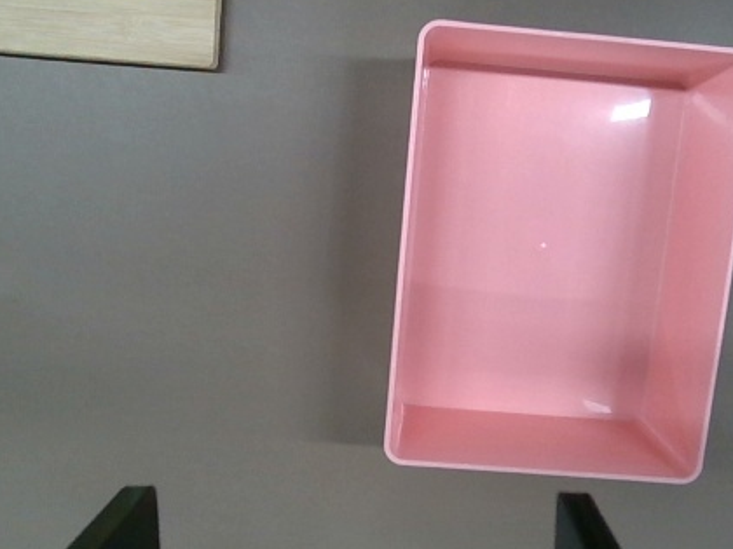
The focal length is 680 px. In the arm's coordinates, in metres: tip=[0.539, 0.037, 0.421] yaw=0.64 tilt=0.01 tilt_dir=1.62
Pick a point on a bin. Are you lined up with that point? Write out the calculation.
Bin: pixel (726, 258)
Going straight down, the gripper lands at: (388, 273)
Error right in the picture ≈ 0.249 m
Error up in the picture ≈ 0.021 m
Picture right, in the arm's axes = (cos(yaw), sin(yaw)) = (cos(0.64), sin(0.64)) = (0.802, 0.597)
Picture up, in the arm's axes = (-sin(yaw), cos(yaw)) = (-0.597, 0.802)
Move = error right × picture right + error up × picture up = 0.249 × (0.802, 0.597) + 0.021 × (-0.597, 0.802) = (0.187, 0.165) m
Target = tip + move = (0.539, 0.037) + (0.187, 0.165) = (0.726, 0.202) m
Distance to move = √(0.187² + 0.165²) = 0.249 m
Lined up (within 0.02 m)? 0.249 ≥ 0.02, so no
